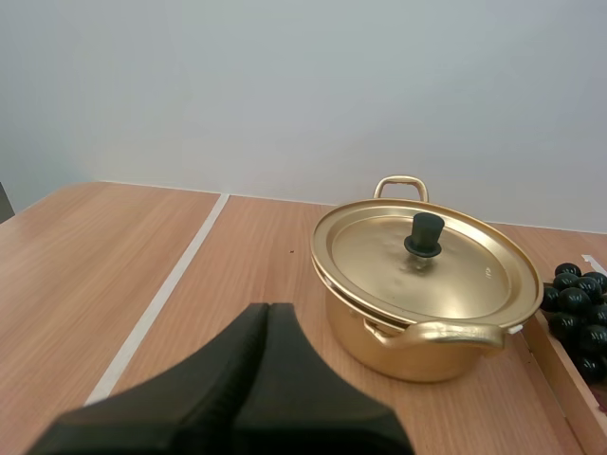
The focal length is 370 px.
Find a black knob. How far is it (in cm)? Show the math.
Location: (422, 244)
Edge pixels: (419, 256), (433, 214)
Apparent size = √((433 - 419)² + (256 - 214)²) = 44 px
Physical size ≈ 3.2 cm
Depth = focal length · physical size / apparent size = 370 · 3.2 / 44 = 26.9 cm
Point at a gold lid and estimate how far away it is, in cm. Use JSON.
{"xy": [481, 280], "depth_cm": 26.0}
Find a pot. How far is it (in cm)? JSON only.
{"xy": [431, 288], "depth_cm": 24.7}
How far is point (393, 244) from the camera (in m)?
0.284
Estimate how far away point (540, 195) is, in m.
0.464
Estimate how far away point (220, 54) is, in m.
0.413
